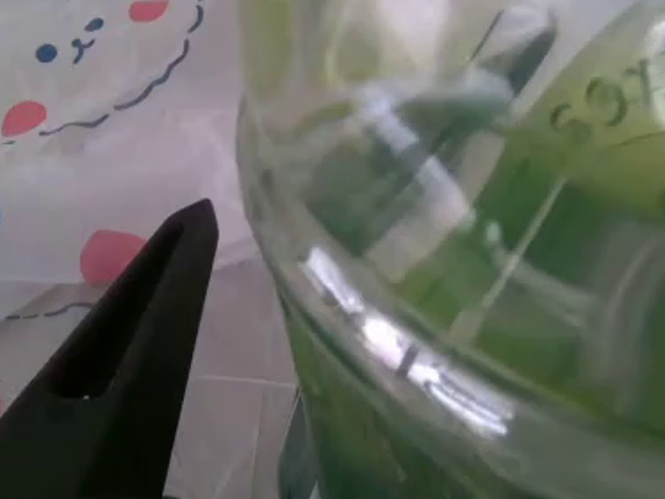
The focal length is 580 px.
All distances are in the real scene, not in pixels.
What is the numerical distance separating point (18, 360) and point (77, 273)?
31mm

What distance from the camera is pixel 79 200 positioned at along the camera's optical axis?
0.190m

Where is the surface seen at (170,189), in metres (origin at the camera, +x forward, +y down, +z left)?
(0.197, -0.020, 0.053)

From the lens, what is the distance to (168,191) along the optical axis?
19.6cm

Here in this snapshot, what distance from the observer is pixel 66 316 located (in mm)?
186

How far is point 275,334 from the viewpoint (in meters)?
0.193

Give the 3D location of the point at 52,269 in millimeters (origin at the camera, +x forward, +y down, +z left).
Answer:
(189, 6, 88)

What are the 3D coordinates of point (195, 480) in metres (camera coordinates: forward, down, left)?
(0.170, 0.067, 0.039)

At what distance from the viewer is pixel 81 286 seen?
0.627ft

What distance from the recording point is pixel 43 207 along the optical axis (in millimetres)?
188

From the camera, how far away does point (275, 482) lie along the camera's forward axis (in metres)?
0.169

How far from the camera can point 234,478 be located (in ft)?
0.561

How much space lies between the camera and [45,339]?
18.7cm
